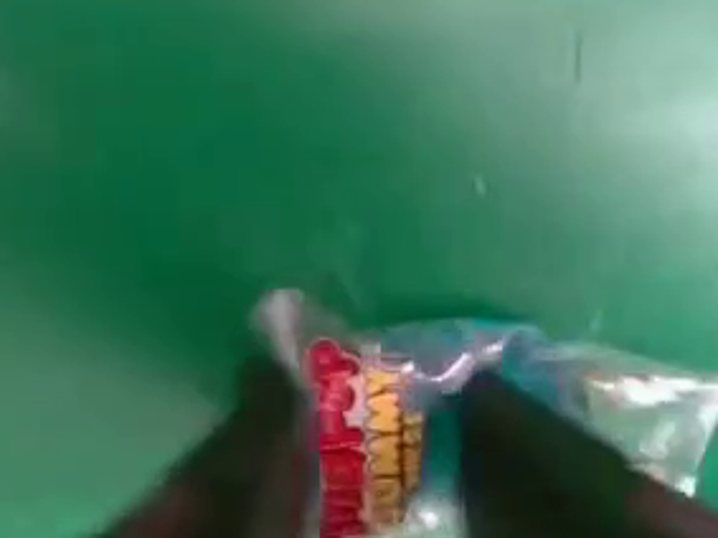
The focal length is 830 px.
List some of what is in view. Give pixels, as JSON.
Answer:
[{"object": "clear-wrapped candy", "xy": [381, 432]}]

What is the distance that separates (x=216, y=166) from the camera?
88mm

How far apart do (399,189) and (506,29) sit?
0.83 inches

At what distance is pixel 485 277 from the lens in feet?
0.340

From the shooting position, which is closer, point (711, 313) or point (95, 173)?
point (95, 173)

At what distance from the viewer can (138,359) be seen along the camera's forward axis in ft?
0.314

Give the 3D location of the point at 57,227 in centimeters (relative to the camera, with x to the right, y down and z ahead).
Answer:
(-3.2, -0.4, 8.6)

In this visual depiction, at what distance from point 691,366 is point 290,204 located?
0.065m

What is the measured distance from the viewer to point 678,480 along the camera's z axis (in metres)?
0.121

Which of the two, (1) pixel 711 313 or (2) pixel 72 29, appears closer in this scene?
(2) pixel 72 29

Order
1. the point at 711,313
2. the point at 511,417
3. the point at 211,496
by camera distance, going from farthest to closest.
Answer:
1. the point at 711,313
2. the point at 511,417
3. the point at 211,496

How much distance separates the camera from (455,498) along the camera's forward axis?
99mm

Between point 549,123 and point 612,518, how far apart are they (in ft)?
0.156

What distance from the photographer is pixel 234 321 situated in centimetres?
9.7

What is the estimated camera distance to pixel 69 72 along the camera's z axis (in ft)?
0.262

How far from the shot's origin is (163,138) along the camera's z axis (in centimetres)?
8.5

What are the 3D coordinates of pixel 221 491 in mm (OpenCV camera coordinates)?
(-12, 19, 69)
